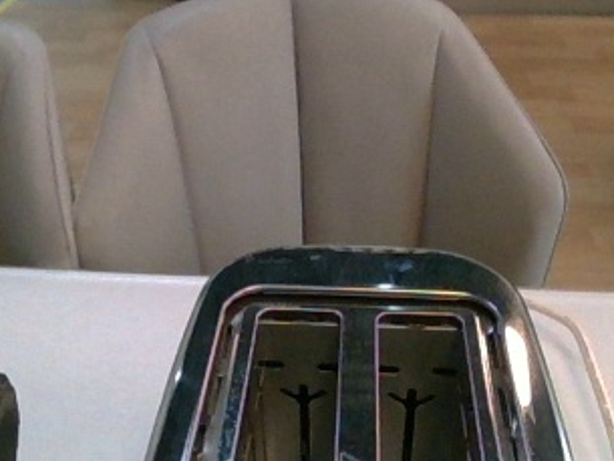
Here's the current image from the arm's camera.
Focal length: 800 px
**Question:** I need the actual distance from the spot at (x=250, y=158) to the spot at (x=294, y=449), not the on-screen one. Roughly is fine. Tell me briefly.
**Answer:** About 0.49 metres apart.

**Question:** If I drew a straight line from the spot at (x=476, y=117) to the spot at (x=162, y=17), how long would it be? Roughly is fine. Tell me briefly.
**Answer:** Approximately 0.34 metres.

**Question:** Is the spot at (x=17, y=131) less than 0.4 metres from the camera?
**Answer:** nope

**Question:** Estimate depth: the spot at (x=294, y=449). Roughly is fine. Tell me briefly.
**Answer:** I'd say 0.42 metres.

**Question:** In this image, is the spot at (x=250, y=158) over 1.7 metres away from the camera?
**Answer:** nope

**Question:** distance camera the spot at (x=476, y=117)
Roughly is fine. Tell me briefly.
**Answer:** 0.84 metres.

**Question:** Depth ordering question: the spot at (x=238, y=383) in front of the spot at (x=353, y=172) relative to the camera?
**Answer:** yep

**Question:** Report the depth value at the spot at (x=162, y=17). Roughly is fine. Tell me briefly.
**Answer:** The camera is 0.83 metres from the spot at (x=162, y=17).

